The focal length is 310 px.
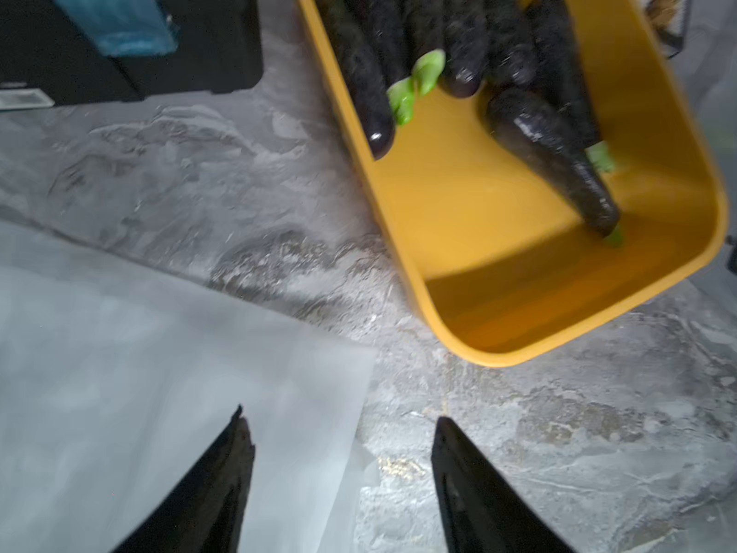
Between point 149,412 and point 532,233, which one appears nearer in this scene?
point 149,412

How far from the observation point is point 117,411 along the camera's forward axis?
209 mm

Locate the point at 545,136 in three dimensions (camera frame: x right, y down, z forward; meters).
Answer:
(0.140, -0.105, 0.255)

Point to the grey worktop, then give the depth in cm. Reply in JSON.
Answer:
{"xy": [602, 431], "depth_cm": 29.1}

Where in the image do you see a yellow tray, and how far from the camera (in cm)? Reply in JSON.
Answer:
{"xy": [473, 200], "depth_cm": 28.1}

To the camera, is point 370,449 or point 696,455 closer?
point 370,449

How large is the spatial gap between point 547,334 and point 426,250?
0.10m

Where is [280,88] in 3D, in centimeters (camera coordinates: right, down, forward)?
(-7.6, -15.1, 25.3)

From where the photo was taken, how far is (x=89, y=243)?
0.21 m

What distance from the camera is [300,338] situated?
0.792ft

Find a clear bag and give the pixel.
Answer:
(74, 373)

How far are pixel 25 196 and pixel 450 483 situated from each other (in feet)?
1.05

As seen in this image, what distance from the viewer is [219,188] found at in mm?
237

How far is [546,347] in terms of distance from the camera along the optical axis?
20.6cm

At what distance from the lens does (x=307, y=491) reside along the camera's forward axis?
233 mm

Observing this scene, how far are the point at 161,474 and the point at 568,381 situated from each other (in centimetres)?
33.0

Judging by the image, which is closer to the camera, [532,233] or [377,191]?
[377,191]

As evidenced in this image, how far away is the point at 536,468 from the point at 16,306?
414 mm

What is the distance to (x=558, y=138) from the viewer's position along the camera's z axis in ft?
0.84

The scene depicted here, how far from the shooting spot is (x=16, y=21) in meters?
0.14
